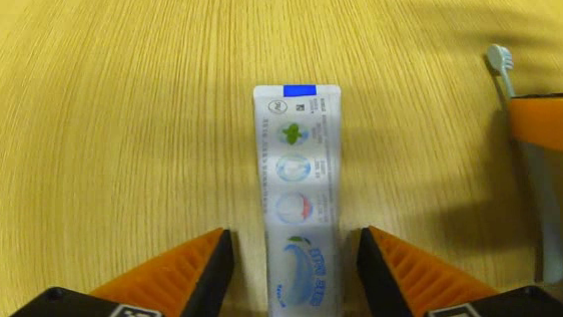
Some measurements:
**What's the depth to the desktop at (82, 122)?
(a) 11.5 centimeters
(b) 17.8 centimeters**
b

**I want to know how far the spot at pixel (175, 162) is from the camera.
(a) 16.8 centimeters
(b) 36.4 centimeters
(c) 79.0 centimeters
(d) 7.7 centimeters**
a

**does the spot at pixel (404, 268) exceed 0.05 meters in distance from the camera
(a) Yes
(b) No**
a

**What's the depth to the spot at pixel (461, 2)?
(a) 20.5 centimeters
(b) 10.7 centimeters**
a

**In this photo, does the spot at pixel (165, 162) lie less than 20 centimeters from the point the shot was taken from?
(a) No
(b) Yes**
b

